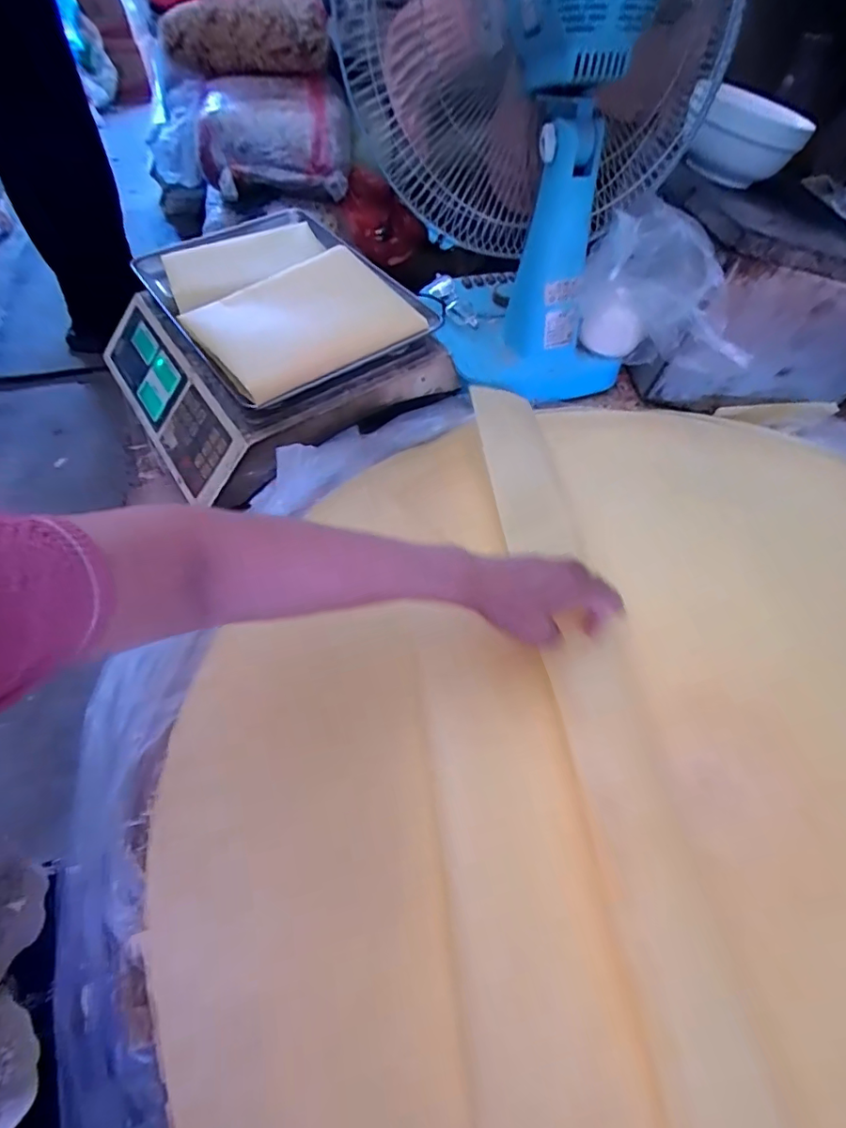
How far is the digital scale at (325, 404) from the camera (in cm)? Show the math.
Edge pixels: (152, 445), (419, 299)
Actual size ≈ 35.1 cm
Apparent size = √((419 - 152)² + (445 - 299)²) = 304 px
Focal length ≈ 530 px
Distance from the camera = focal length · actual size / apparent size = 530 · 35.1 / 304 = 61.2 cm
